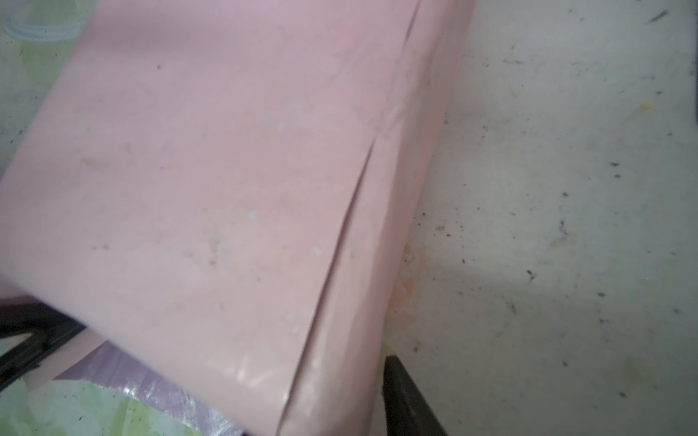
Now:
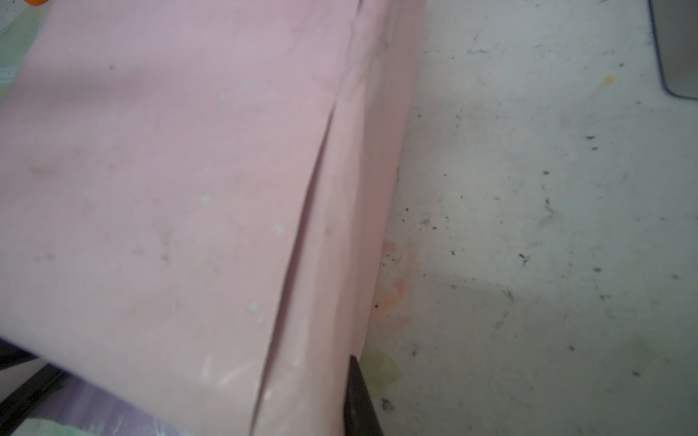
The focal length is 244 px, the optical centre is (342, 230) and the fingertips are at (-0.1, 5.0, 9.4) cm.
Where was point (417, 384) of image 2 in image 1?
[415, 378]
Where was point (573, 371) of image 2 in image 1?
[562, 385]
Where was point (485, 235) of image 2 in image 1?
[497, 248]
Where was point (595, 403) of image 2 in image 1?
[579, 415]
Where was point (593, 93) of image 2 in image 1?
[625, 119]
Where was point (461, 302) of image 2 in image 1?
[465, 308]
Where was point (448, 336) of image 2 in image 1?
[449, 338]
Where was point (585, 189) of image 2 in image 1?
[602, 215]
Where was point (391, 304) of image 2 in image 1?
[399, 301]
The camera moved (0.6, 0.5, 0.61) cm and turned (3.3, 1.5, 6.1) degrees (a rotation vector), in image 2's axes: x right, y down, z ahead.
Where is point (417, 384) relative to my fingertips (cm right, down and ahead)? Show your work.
Match in image 1: (415, 378)
Lens distortion: small, but non-square pixels can throw off triangulation
Estimated depth ≈ 10.5 cm
Right of the camera ≈ 3.2 cm
Down from the camera ≈ 6.2 cm
Offset = (right, down, depth) - fingertips = (3.2, 6.2, 10.5) - (-0.1, 5.0, 9.4) = (3.3, 1.2, 1.1) cm
Is that point where the fingertips would close? maybe
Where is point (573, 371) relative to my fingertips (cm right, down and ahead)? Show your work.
Match in image 1: (562, 385)
Lens distortion: small
Corrected for the turn = (562, 385) rotated by (-3.3, -1.5, -6.1) degrees = (574, 377)
Parallax in y = 377 - 371 = 6 px, too small to triangulate
Estimated depth ≈ 9.6 cm
Right of the camera ≈ 9.1 cm
Down from the camera ≈ 5.2 cm
Offset = (right, down, depth) - fingertips = (9.1, 5.2, 9.6) - (-0.1, 5.0, 9.4) = (9.2, 0.2, 0.2) cm
Is that point where the fingertips would close? no
